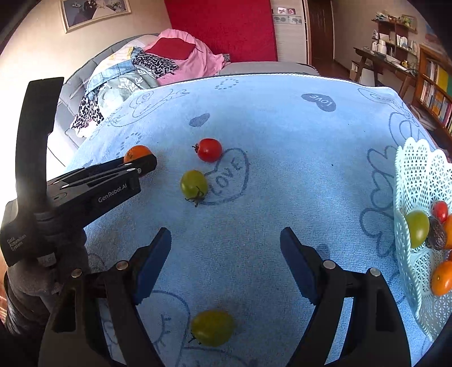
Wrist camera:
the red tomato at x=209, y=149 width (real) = 2.9 centimetres.
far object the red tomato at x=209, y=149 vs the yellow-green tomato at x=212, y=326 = The red tomato.
